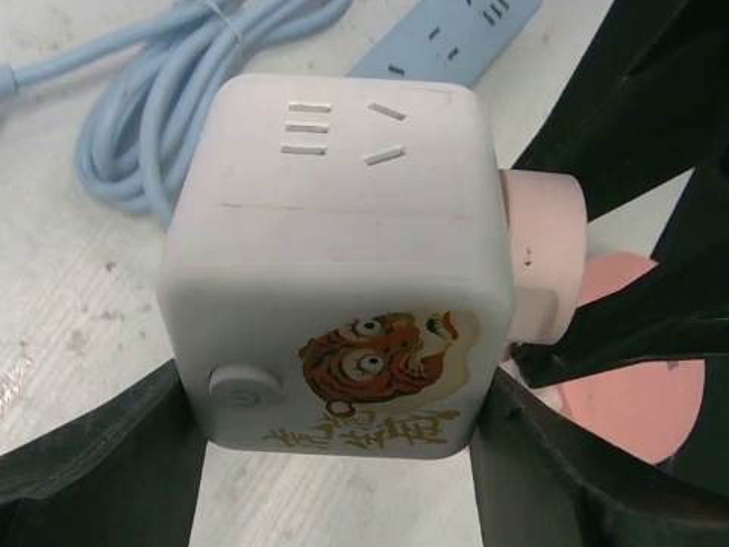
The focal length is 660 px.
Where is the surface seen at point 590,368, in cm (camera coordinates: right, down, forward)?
(4.8, 2.0, 13.8)

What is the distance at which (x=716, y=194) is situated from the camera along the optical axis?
38.7cm

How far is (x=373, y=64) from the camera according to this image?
297 millimetres

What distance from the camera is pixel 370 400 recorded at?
0.116 metres

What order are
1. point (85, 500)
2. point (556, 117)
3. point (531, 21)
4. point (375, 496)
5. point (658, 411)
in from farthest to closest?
1. point (531, 21)
2. point (658, 411)
3. point (375, 496)
4. point (556, 117)
5. point (85, 500)

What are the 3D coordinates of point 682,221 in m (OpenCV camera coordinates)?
(0.183, -0.029, 0.377)

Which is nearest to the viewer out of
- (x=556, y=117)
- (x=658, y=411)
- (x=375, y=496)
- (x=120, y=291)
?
(x=556, y=117)

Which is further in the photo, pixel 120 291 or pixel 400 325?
pixel 120 291

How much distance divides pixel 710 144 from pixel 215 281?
127 millimetres

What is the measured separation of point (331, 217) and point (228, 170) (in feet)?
0.066

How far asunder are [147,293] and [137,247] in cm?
2.0

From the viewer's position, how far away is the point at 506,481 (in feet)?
0.343

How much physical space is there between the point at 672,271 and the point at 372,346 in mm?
59

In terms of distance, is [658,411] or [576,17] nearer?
[658,411]

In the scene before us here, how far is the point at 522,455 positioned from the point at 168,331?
5.8 cm

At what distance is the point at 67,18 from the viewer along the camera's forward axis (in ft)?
0.923

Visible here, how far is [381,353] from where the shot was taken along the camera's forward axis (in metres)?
0.107

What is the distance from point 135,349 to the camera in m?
0.272

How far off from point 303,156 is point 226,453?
0.651 ft

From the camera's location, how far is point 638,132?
0.141 metres

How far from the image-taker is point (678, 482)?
0.253 feet

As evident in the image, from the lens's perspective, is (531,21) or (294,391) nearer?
(294,391)

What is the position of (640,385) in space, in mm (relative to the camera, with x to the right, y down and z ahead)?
(134, 55, 318)
